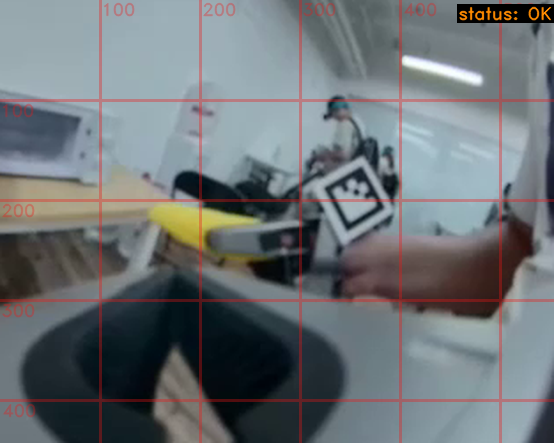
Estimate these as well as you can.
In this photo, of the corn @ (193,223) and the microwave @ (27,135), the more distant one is the microwave.
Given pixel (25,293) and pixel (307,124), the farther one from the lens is pixel (307,124).
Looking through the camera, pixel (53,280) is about 1.12 m away.
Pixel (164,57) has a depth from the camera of 1.59 m.
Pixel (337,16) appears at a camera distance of 3.08 m.
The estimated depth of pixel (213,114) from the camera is 2.07 m.
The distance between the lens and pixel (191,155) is 2.00 m.
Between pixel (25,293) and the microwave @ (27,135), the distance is 0.88 m.
